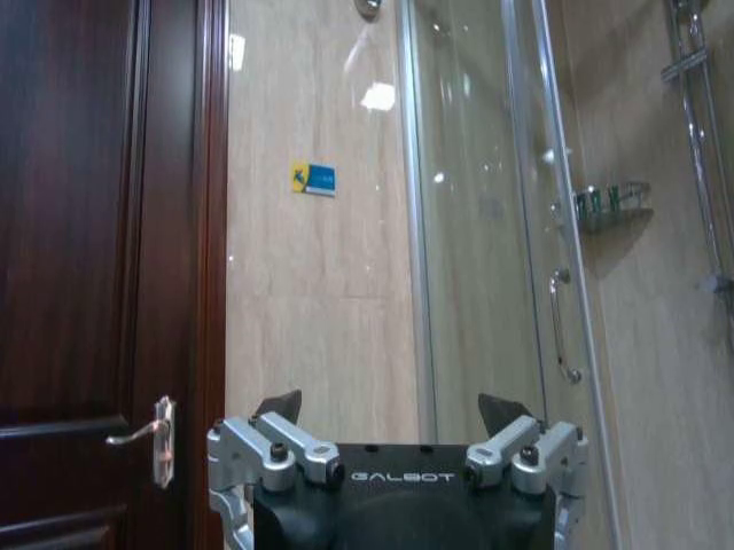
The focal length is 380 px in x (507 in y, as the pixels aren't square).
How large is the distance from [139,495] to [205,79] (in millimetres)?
736

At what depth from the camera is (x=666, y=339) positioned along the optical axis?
49.76 inches

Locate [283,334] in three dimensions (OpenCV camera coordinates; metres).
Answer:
(-0.224, 0.104, 0.895)

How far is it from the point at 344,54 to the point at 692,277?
1234 mm

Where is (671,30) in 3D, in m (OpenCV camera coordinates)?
(0.990, -0.621, 1.254)

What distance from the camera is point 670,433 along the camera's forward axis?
1.234 metres

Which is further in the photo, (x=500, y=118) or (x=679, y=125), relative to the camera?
(x=679, y=125)

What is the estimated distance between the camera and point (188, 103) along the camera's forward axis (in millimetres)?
975

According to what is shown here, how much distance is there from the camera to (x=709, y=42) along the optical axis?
119.1 centimetres

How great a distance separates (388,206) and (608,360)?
1.003 meters

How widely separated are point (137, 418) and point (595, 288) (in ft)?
5.107

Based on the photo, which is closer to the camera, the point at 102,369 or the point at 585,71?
the point at 102,369

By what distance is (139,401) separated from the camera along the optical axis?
0.825 metres

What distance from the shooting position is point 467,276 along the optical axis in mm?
956

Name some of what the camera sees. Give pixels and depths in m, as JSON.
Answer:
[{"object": "dark wooden door", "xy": [80, 285], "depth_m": 0.816}]

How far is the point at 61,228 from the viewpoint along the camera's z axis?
32.24 inches

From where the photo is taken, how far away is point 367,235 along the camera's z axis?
1.038m

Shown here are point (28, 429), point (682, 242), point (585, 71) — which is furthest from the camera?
point (585, 71)
